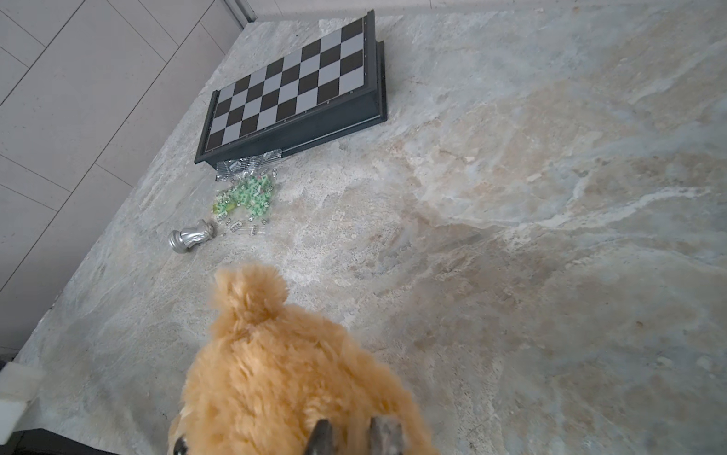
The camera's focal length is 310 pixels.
Now determine: the point at <163, 373> or the point at <367, 3>, which is farther from the camera?
(A) the point at <367, 3> (B) the point at <163, 373>
A
Estimate the camera's range to the point at <706, 99>.
(A) 14 cm (B) 24 cm
B
I'd like to know the distance between the point at <182, 360> and the point at <437, 114>.
(A) 36 cm (B) 18 cm (C) 25 cm (D) 51 cm
A
